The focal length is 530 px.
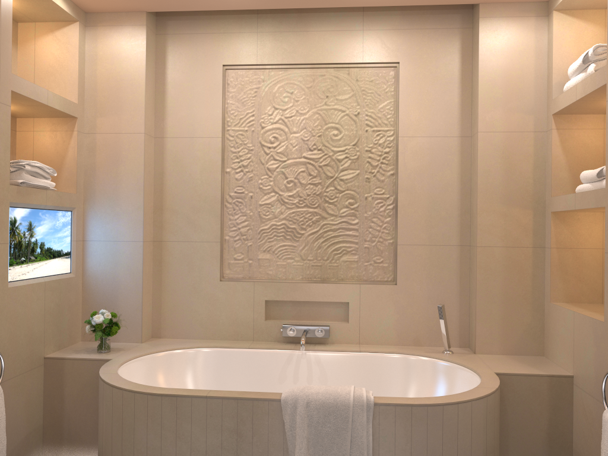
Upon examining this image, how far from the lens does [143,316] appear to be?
312 centimetres

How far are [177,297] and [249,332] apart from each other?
0.49 meters

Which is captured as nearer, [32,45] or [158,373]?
[158,373]

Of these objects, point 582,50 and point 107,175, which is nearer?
point 582,50

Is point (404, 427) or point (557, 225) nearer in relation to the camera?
point (404, 427)

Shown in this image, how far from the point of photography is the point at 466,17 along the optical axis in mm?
3096

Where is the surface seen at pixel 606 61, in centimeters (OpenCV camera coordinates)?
(139, -76, 242)

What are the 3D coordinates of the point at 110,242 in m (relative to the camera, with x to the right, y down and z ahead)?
(-1.15, 0.09, 3.12)

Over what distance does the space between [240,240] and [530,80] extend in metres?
1.90

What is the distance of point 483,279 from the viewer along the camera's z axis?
2.93 metres

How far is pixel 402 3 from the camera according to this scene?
2956 millimetres

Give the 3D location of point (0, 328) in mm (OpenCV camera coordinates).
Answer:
(-1388, 457, 2407)

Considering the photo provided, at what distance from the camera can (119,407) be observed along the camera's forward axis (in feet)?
7.37

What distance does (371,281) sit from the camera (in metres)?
3.16

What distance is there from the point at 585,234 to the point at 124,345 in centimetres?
263

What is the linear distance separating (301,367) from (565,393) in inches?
53.0

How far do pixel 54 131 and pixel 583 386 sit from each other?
310cm

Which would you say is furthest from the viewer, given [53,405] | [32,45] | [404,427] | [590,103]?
[32,45]

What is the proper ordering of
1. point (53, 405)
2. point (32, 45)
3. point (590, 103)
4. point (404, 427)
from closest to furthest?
1. point (404, 427)
2. point (590, 103)
3. point (53, 405)
4. point (32, 45)

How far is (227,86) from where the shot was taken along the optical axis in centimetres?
325

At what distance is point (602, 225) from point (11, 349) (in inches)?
120

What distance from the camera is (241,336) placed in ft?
10.5

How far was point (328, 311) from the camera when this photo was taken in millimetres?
3197
